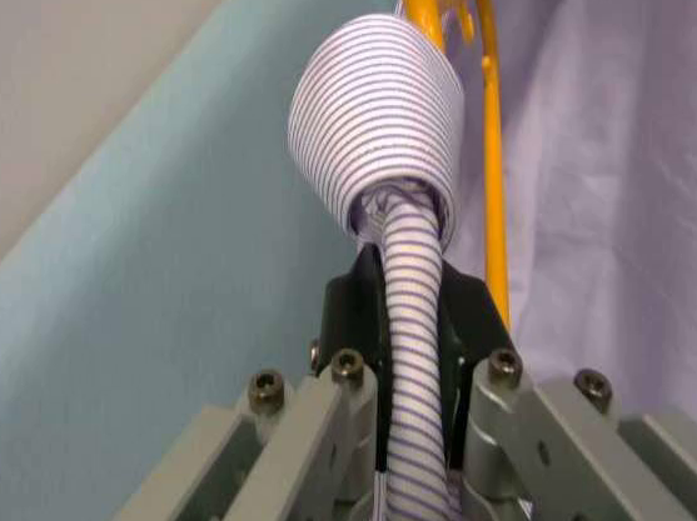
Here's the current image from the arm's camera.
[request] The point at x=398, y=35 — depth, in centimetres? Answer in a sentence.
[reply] The point at x=398, y=35 is at a depth of 14.4 centimetres.
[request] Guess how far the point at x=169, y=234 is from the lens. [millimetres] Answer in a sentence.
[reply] The range from the camera to the point at x=169, y=234 is 425 millimetres.
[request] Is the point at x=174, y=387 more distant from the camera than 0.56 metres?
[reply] no
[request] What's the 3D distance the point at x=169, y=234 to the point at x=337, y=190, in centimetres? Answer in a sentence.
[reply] The estimated distance from the point at x=337, y=190 to the point at x=169, y=234 is 34.1 centimetres.
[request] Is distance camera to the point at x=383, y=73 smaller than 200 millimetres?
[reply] yes
